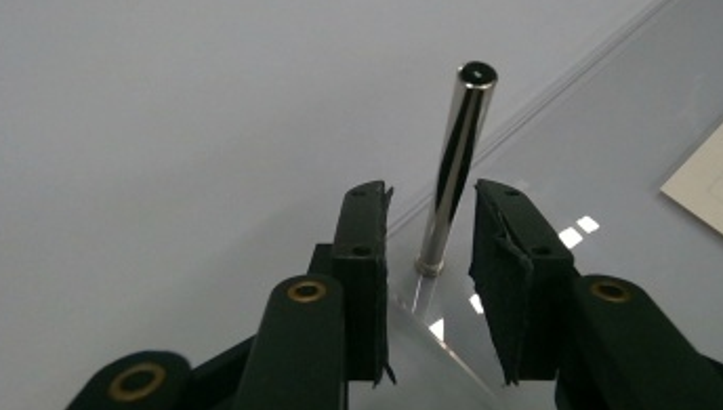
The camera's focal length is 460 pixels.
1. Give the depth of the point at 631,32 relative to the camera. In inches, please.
Its depth is about 7.0 in.
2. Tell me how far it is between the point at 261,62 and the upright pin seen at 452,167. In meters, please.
Just about 0.124 m.
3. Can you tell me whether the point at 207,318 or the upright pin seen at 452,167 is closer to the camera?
It looks like the upright pin seen at 452,167 is nearer.
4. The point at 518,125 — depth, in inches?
Maybe 6.1 in.
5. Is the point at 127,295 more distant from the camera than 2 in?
yes
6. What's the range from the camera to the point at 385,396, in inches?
The point at 385,396 sits about 4.3 in away.
